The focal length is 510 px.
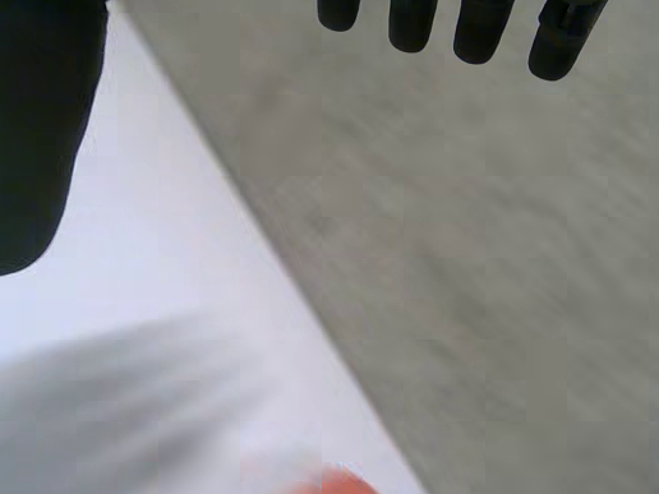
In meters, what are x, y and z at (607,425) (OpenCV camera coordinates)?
(0.291, 0.187, 0.536)

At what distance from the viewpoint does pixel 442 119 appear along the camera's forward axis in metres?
0.576

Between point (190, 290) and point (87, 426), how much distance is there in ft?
0.569

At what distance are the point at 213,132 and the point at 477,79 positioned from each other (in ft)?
1.105

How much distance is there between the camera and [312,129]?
24.51 inches

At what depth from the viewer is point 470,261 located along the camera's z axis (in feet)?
1.876

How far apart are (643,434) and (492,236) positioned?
252mm

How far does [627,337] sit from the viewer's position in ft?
1.731

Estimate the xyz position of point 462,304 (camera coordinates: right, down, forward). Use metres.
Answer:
(0.151, 0.065, 0.576)

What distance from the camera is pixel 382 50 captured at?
594mm

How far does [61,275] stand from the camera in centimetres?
31.2

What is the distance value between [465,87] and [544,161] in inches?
4.74

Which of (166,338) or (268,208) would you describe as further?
(268,208)

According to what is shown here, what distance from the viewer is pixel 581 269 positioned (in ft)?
1.767

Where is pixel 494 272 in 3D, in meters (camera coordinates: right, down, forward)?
(0.184, 0.028, 0.564)

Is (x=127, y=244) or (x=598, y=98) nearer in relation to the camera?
(x=127, y=244)

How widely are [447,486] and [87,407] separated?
451mm

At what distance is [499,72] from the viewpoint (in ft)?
1.825

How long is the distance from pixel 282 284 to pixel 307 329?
2.49 inches

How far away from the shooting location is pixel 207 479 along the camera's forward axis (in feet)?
1.037
